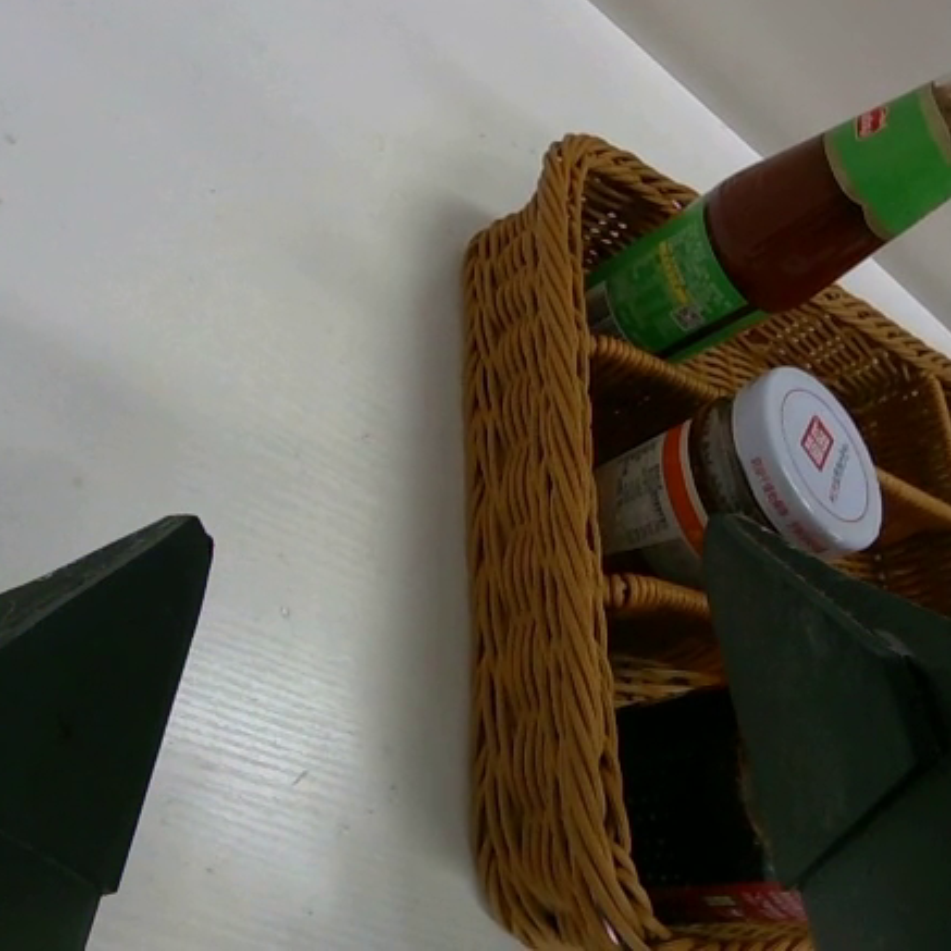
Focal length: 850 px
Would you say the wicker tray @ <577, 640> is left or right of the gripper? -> right
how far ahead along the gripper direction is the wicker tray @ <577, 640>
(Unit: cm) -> approx. 2 centimetres
